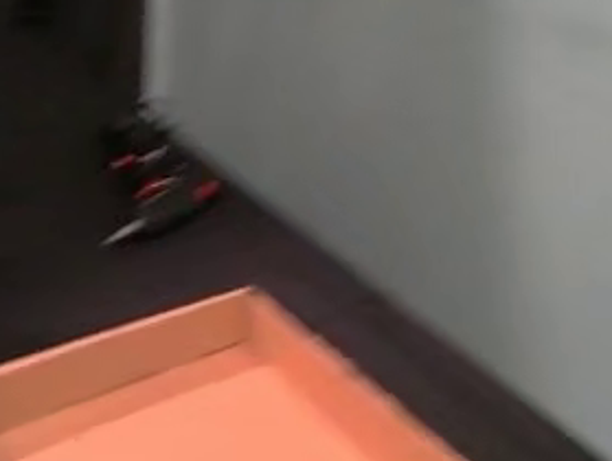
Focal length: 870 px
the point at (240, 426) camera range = 47.1 cm
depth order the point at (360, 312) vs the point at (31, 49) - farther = the point at (31, 49)
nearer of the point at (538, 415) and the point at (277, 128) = the point at (538, 415)
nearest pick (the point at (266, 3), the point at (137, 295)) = the point at (137, 295)
